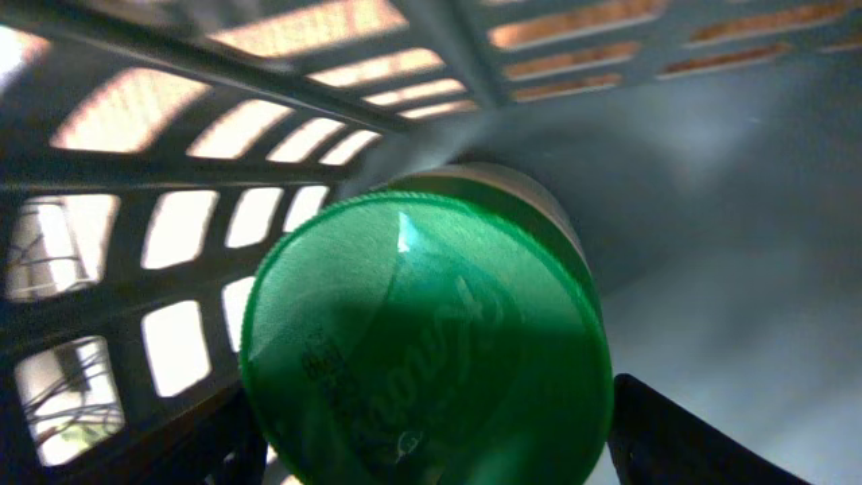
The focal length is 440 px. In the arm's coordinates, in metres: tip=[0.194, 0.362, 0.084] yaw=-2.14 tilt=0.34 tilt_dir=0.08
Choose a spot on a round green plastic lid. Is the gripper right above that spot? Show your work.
Round green plastic lid: at (426, 361)
Going straight down, the gripper lands at: (429, 397)
Error right in the picture ≈ 0.003 m
Error up in the picture ≈ 0.016 m
Picture right, in the arm's axes = (cos(yaw), sin(yaw)) = (cos(-2.14), sin(-2.14)) = (-0.539, -0.842)
Picture up, in the arm's axes = (-sin(yaw), cos(yaw)) = (0.842, -0.539)
Move = error right · picture right + error up · picture up = 0.003 · (-0.539, -0.842) + 0.016 · (0.842, -0.539) = (0.012, -0.011) m
Target = tip + move = (0.194, 0.362) + (0.012, -0.011) = (0.206, 0.351) m
Length of the move = √(0.012² + (-0.011)²) = 0.016 m
Lined up (within 0.02 m)? 0.016 < 0.02, so yes
